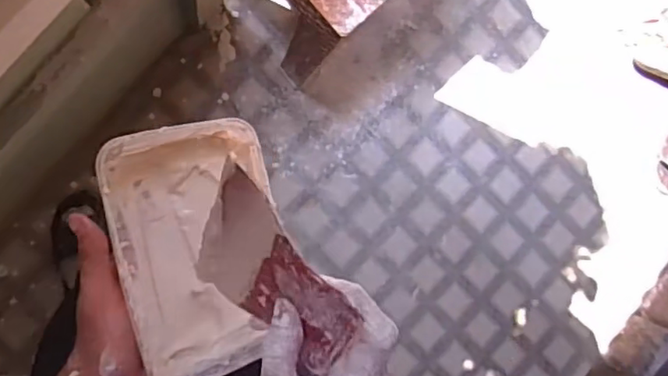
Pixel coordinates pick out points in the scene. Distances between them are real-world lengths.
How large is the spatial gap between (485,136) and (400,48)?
0.305 meters

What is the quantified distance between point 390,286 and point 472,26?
2.190ft

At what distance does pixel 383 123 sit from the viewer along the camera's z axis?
142.0 centimetres

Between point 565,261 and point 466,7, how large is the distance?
2.269ft

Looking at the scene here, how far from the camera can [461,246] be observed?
58.81 inches

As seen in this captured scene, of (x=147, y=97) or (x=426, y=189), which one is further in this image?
(x=426, y=189)

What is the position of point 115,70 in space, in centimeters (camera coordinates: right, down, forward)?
(-45.7, -24.7, 123.7)

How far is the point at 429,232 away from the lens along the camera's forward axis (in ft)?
4.841

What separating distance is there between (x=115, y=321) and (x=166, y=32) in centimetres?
101.7

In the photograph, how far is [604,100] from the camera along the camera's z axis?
5.087ft

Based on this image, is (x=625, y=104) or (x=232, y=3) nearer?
(x=232, y=3)

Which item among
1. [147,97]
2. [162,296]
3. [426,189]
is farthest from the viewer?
[426,189]

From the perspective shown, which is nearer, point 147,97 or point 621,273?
point 147,97

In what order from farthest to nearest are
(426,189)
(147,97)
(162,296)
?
(426,189) → (147,97) → (162,296)

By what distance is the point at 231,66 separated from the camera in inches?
53.08

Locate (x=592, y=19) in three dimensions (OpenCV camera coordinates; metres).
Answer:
(0.666, -0.435, 1.523)

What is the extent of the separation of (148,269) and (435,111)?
44.02 inches

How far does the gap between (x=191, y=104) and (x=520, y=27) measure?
0.827m

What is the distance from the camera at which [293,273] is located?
32.3cm

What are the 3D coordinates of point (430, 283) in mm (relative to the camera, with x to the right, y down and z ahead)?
(235, 230, 1481)

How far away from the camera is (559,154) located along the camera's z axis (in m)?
1.509

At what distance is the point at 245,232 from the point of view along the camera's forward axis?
33.4cm

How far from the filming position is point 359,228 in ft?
4.724
